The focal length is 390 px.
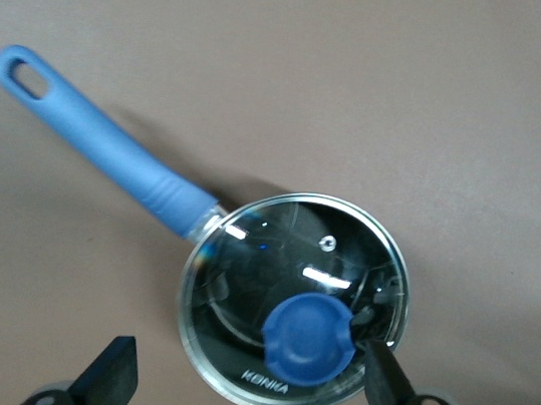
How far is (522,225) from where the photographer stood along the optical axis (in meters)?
0.381

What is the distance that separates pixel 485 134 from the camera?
36.9cm

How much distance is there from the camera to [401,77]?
0.357 m

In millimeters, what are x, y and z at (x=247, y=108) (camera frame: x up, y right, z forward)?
(83, -21, 349)

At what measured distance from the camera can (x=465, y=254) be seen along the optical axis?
0.379 m

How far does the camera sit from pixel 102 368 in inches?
4.81

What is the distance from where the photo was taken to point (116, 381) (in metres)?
0.130

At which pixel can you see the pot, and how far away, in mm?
(294, 301), 239 mm

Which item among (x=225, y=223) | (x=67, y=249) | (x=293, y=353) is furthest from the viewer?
(x=67, y=249)

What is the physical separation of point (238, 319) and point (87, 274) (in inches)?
6.33

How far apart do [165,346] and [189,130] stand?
204mm

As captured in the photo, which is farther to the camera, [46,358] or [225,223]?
[46,358]

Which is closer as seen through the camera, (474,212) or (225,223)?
(225,223)

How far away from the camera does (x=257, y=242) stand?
27.6 centimetres

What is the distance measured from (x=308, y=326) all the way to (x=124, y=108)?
241 mm

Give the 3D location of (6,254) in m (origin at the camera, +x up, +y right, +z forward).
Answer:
(-0.046, -0.236, 0.347)

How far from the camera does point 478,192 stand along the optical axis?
374 millimetres

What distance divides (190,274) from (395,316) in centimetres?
15.4
